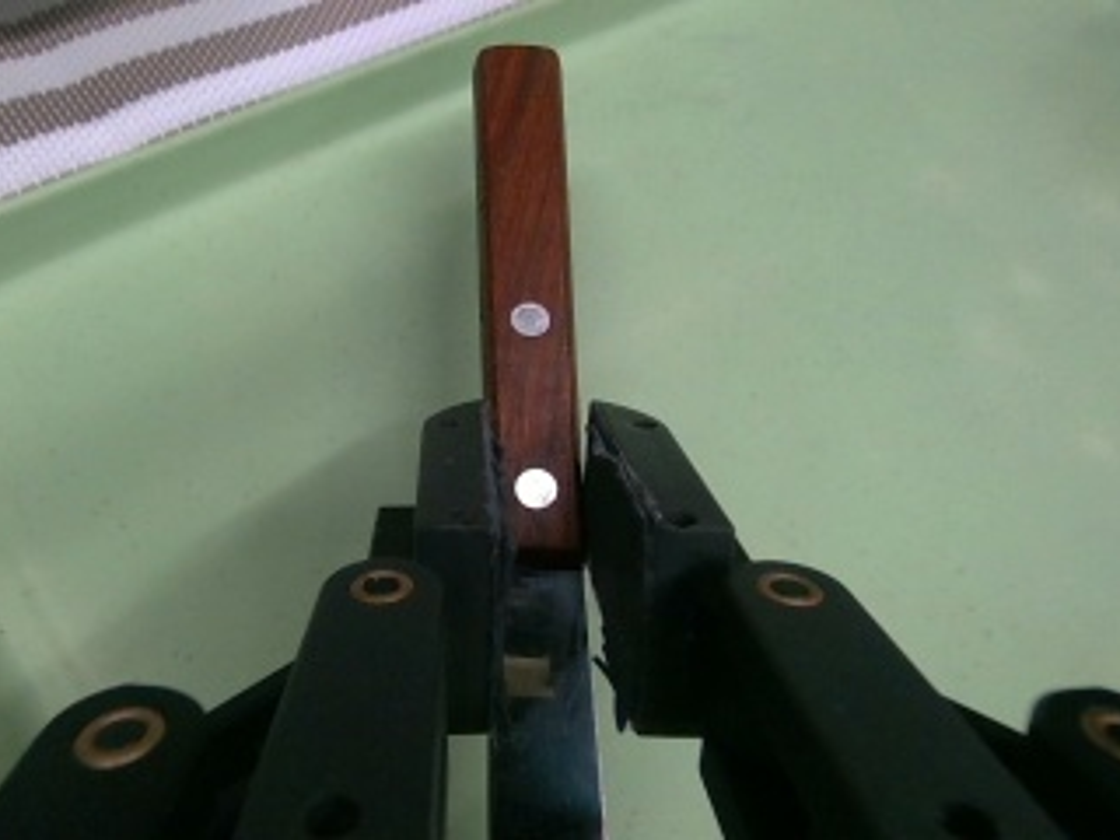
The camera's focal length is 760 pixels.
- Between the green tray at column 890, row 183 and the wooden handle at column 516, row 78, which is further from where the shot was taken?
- The green tray.
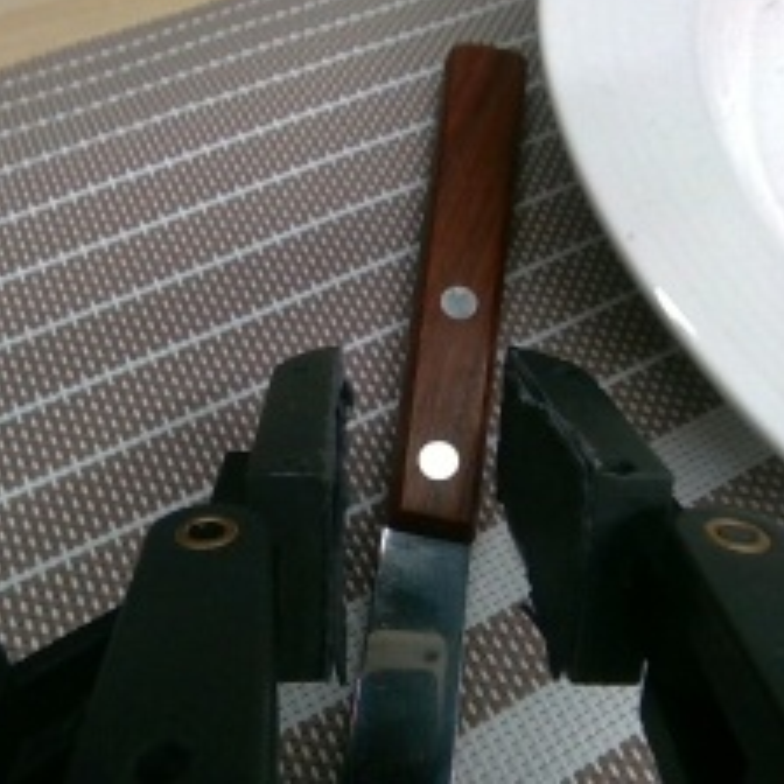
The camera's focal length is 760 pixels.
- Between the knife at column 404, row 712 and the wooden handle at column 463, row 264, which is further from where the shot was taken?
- The wooden handle.
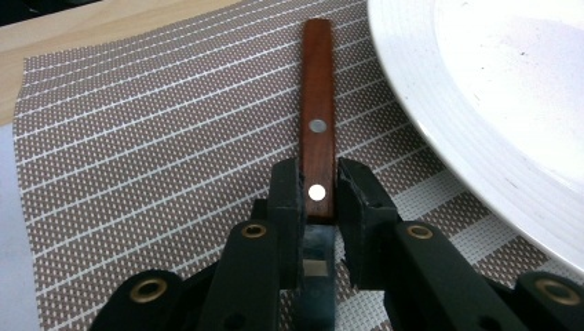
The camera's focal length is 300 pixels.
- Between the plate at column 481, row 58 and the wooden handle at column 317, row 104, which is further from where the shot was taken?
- The plate.
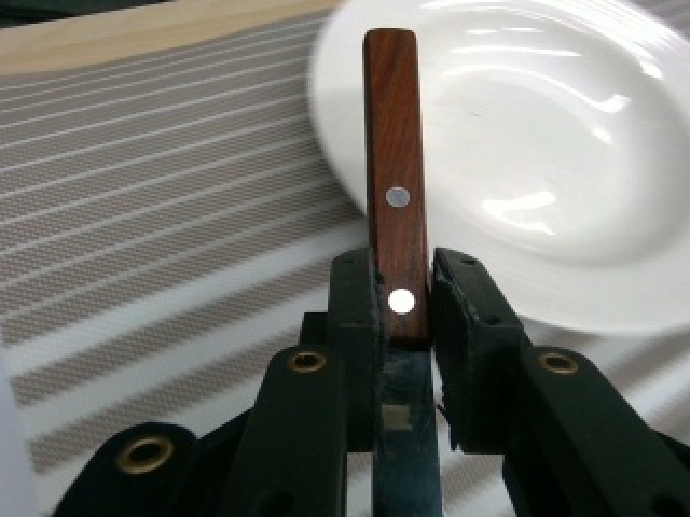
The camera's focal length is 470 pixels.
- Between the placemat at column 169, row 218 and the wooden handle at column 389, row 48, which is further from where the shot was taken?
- The placemat.
